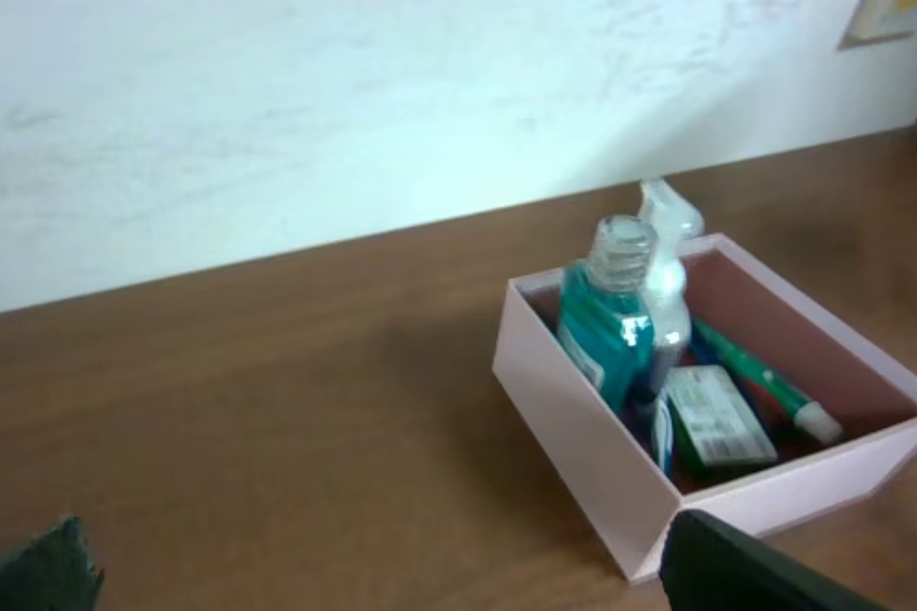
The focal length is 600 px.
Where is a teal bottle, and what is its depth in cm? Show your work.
Position in the image: (602, 333)
Endpoints: (562, 311), (649, 314)
Size in pixels = √((649 − 562)² + (314 − 311)²) = 87 px
Actual size ≈ 5.3 cm
Depth = focal length × actual size / size in pixels = 600 × 5.3 / 87 = 36.6 cm
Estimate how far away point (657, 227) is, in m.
0.367
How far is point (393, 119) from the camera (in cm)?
57.6
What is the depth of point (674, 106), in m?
0.686
